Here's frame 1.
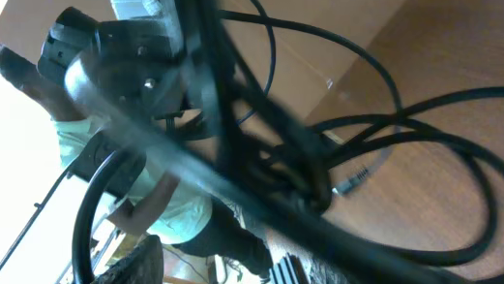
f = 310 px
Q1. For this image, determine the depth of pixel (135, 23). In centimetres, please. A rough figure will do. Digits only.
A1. 20

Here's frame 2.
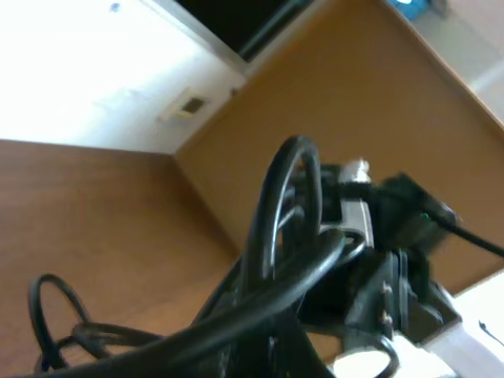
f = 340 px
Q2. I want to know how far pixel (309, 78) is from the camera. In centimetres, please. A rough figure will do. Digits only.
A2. 103

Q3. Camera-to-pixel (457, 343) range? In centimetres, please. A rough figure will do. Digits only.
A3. 34

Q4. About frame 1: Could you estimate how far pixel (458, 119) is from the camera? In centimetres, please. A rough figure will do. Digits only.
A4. 52

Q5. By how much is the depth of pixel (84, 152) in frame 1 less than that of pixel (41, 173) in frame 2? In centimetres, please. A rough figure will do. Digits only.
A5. 39

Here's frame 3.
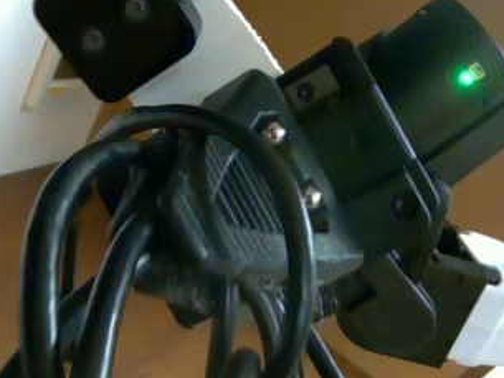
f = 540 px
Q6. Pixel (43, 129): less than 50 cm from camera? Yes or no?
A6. No

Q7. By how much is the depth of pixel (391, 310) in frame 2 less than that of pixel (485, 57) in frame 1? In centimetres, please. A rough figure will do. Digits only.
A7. 31

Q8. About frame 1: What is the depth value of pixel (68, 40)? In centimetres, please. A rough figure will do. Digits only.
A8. 26

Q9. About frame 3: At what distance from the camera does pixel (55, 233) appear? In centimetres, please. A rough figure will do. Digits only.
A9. 9

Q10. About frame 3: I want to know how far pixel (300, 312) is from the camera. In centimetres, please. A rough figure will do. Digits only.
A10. 10

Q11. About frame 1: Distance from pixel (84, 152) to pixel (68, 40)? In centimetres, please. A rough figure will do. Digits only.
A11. 10

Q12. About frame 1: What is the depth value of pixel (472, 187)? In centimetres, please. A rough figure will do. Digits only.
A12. 45

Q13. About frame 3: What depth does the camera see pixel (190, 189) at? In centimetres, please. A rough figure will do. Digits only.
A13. 11

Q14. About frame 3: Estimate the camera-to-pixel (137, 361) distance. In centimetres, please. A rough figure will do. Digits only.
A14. 70

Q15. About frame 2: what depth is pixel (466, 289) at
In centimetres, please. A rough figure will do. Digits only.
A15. 87

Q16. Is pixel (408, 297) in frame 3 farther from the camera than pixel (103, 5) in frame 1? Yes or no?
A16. No

